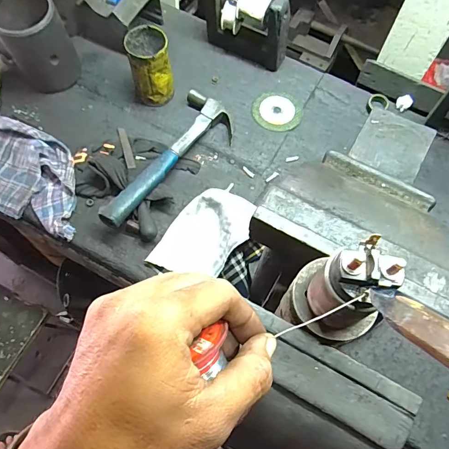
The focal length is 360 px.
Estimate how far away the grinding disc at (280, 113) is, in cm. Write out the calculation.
Edge pixels: (251, 113), (302, 113)
Physical span ~ 10.1 cm
Apparent span = 302 - 251 = 51 px
Distance = focal length * physical span / apparent span = 360 * 10.1 / 51 = 71.3 cm
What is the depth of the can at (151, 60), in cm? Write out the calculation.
Edge pixels: (142, 24), (158, 106)
Physical span ~ 15.7 cm
Apparent span = sqrt((158 - 142)**2 + (106 - 24)**2) = 84 px
Distance = focal length * physical span / apparent span = 360 * 15.7 / 84 = 67.3 cm
